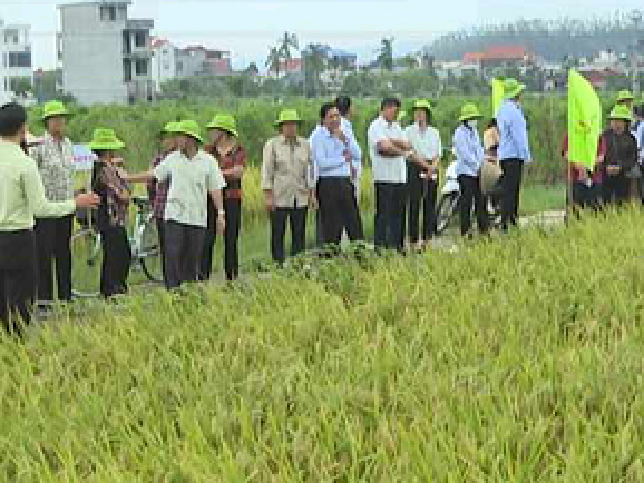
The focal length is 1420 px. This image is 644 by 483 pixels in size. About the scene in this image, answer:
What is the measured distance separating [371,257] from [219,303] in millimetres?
1799

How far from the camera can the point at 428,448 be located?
4.52 m

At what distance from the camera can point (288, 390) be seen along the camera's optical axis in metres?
5.46

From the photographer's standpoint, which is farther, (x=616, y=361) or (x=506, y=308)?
(x=506, y=308)

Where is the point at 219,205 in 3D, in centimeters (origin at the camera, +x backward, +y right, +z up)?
(-1038, -75, 26)

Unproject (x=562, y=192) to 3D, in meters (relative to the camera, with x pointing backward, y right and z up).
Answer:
(-23.43, 3.80, 0.79)

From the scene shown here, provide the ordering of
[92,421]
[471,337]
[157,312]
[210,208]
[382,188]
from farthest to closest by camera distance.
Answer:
[382,188] → [210,208] → [157,312] → [471,337] → [92,421]

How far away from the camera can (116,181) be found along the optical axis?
10.8 meters

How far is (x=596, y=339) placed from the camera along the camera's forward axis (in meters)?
6.53

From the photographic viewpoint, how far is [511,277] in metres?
8.42

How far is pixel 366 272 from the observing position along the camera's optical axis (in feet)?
28.4

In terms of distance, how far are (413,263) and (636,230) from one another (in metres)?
2.38

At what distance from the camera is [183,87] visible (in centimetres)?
6935

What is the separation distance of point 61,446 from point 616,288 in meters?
3.88

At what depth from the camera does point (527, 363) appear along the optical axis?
225 inches

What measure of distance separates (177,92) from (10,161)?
61.0 m

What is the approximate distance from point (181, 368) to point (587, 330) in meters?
1.90

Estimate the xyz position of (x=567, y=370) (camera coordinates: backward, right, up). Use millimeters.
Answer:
(-5636, 930, -496)

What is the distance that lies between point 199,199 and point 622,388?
5497mm

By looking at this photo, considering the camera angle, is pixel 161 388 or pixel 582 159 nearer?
pixel 161 388

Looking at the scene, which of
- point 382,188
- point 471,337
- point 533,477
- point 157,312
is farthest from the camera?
point 382,188

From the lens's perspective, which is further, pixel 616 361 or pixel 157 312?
pixel 157 312

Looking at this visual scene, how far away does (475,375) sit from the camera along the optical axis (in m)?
5.59
